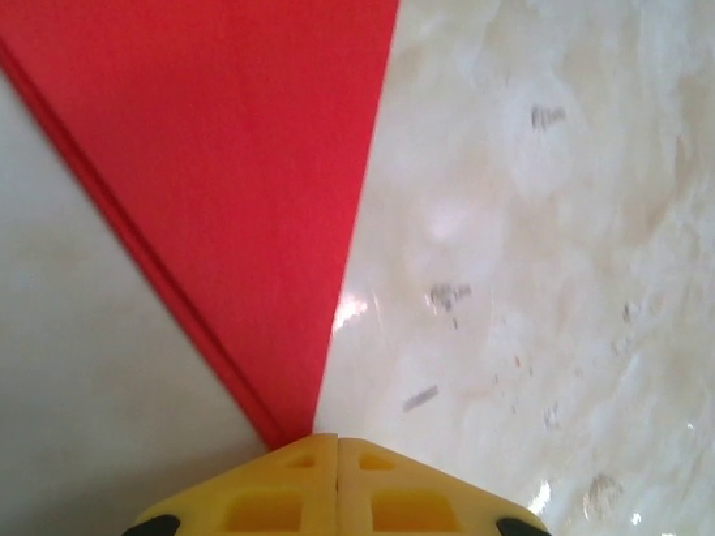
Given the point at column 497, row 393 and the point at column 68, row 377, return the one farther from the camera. the point at column 497, row 393
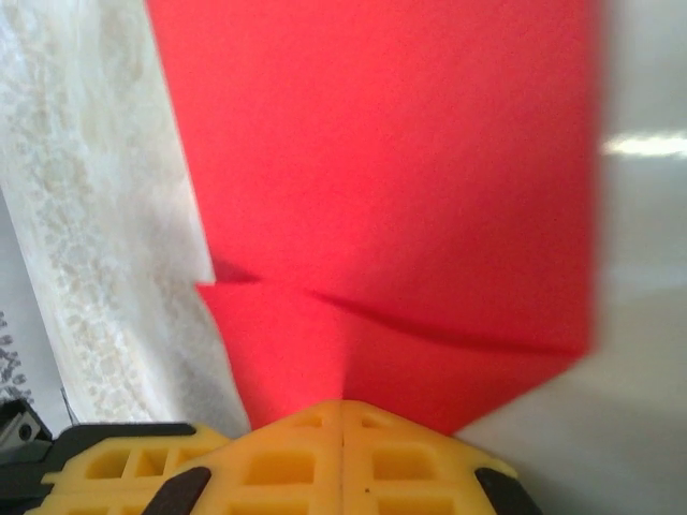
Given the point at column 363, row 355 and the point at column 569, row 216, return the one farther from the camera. the point at column 363, row 355
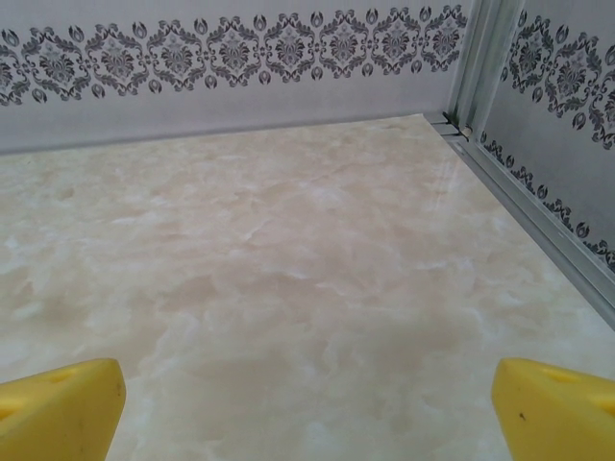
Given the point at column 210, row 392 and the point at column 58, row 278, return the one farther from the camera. the point at column 58, row 278
